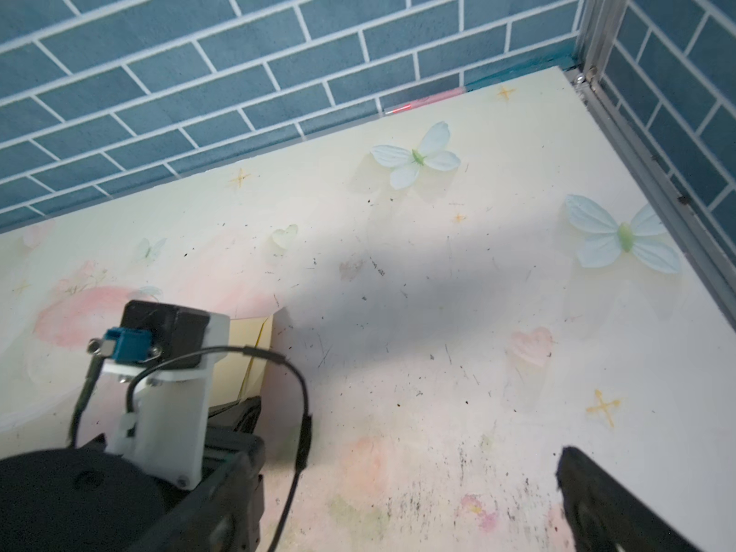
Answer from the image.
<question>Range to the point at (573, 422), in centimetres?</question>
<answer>22.6 cm</answer>
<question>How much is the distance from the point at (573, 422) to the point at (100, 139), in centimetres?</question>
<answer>66.3 cm</answer>
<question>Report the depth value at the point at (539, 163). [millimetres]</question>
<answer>343 mm</answer>
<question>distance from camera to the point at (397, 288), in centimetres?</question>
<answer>32.2 cm</answer>
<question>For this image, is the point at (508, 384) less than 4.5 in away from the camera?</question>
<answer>No</answer>
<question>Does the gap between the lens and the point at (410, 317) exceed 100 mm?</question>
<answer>Yes</answer>
